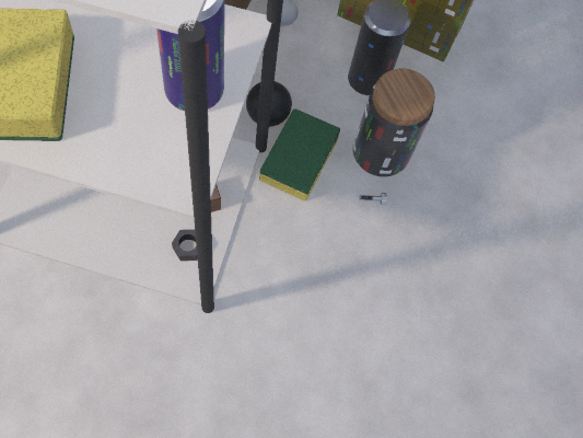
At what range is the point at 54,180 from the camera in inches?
35.31

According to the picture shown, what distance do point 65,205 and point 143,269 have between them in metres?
0.126

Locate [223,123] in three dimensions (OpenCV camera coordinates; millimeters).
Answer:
(-59, -83, 659)

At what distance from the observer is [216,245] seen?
88.2 centimetres

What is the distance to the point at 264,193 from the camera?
3.018ft

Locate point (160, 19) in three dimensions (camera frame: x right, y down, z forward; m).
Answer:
(-0.069, -0.105, 0.393)

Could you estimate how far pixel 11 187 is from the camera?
2.915 feet

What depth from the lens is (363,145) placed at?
89.7cm

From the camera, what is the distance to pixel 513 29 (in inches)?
41.15

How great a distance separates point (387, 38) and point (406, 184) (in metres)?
0.179

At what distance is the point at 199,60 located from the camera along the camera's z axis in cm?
40.6

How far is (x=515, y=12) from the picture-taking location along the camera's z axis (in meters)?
1.056

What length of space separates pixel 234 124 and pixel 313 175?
0.846ft

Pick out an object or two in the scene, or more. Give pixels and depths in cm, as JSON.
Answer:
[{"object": "nut", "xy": [177, 242], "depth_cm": 86.2}, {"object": "sponge", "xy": [21, 75], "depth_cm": 61.7}, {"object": "ball", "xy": [278, 103], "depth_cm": 91.1}, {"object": "jar", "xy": [393, 122], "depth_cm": 82.4}]

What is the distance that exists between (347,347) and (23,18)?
481 mm
